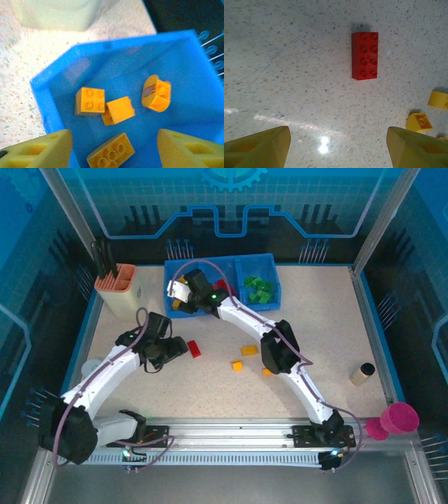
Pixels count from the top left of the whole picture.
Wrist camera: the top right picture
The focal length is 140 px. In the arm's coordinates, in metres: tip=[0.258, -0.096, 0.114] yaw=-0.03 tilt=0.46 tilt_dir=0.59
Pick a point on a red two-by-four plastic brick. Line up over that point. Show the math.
Red two-by-four plastic brick: pixel (364, 56)
Going straight down, the gripper lands at: (310, 93)
Gap right in the image ≈ 0.072 m
Gap up in the image ≈ 0.050 m
Image right, in the arm's axes = (cos(yaw), sin(yaw)) = (cos(-0.03), sin(-0.03)) = (1.000, -0.030)
Image up, in the arm's axes = (-sin(yaw), cos(yaw)) = (0.030, 1.000)
Move = gap right · image right + gap up · image up = 0.072 · (1.000, -0.030) + 0.050 · (0.030, 1.000) = (0.073, 0.048) m
Target = tip + move = (0.258, -0.096) + (0.073, 0.048) = (0.331, -0.048) m
Length of the move = √(0.073² + 0.048²) = 0.087 m
Already lined up (within 0.02 m)? 0.087 ≥ 0.02, so no
